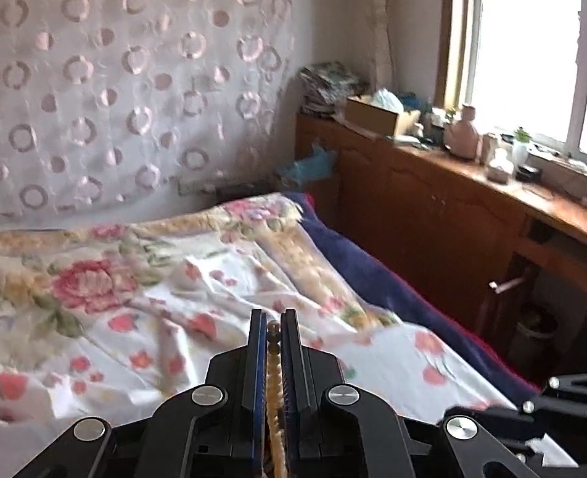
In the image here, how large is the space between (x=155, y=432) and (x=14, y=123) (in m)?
2.032

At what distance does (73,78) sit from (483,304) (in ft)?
6.538

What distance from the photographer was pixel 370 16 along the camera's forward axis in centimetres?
187.3

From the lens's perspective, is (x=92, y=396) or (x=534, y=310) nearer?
(x=92, y=396)

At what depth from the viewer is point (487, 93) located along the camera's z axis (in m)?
1.719

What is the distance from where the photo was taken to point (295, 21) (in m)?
1.989

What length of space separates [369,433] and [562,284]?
1729mm

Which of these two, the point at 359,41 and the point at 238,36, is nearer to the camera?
the point at 238,36

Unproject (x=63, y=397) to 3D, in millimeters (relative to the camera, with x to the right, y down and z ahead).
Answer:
(-432, 307, 581)

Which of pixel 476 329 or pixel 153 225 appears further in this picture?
pixel 153 225

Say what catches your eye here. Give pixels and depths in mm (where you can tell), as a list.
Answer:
- wooden counter (491,202): 1294 mm
- bed (127,294): 964 mm
- pale beaded necklace (273,424)

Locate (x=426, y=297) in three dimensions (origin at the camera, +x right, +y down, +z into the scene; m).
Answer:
(0.613, 0.269, 1.654)

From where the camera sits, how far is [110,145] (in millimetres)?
1785

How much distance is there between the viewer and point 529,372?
50.85 inches

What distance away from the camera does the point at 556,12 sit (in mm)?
1223

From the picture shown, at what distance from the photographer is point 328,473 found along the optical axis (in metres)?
0.069

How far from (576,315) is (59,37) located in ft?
8.819

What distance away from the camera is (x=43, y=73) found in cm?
142.7
